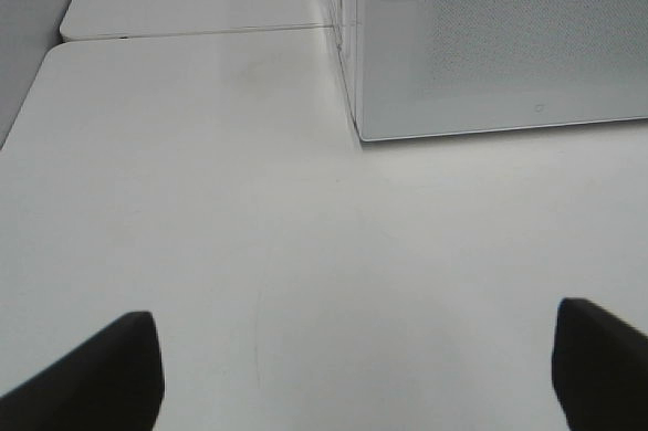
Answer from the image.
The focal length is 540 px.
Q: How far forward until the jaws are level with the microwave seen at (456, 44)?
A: 37.5 centimetres from the fingertips.
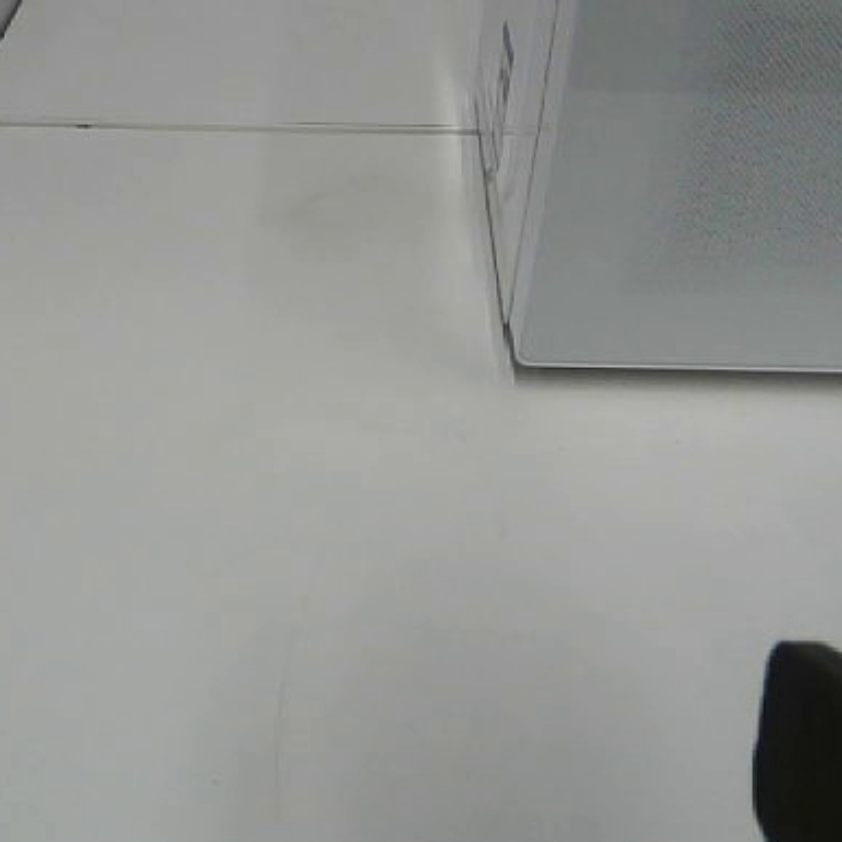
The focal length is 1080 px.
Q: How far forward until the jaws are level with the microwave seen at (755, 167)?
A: 35.1 centimetres from the fingertips.
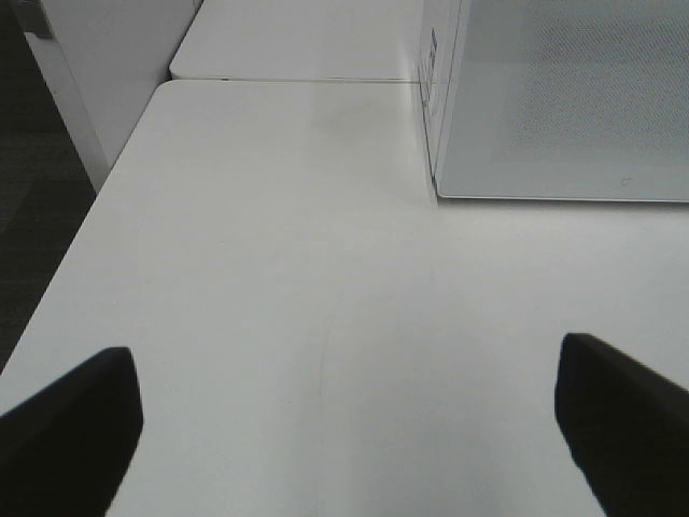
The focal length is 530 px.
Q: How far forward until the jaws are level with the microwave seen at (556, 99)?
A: 35.1 centimetres from the fingertips.
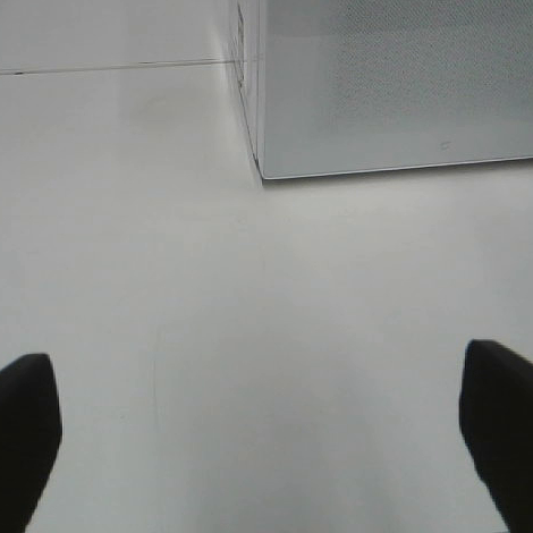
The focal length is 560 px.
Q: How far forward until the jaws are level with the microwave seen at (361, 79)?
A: 37.5 centimetres from the fingertips.
